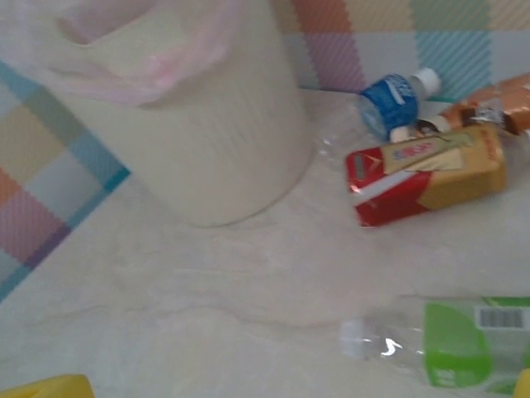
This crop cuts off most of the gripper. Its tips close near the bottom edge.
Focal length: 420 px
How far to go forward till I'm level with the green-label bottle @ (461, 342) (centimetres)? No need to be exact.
14
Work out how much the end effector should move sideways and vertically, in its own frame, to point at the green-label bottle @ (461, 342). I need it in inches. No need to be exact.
right by 4; down by 4
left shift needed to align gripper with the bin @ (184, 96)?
Yes.
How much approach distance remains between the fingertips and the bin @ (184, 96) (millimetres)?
318
